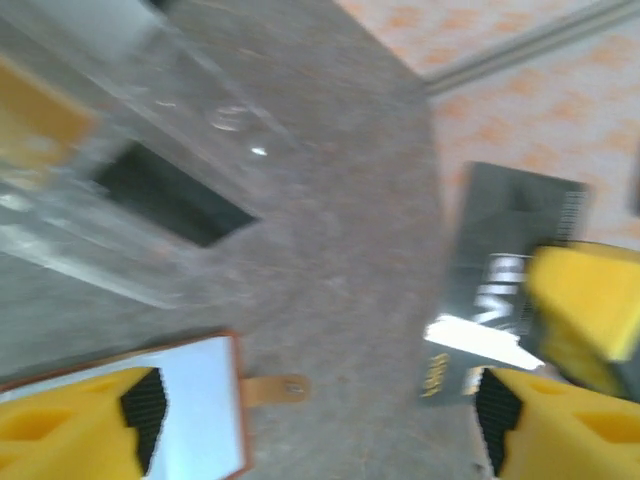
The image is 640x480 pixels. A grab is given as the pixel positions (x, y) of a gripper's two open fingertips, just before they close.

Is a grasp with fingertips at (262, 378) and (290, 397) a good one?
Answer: No

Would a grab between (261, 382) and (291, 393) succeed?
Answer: No

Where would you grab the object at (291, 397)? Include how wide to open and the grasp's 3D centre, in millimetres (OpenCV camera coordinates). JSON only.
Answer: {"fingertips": [[276, 412], [277, 364]], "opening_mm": 39, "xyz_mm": [-32, 125, 333]}

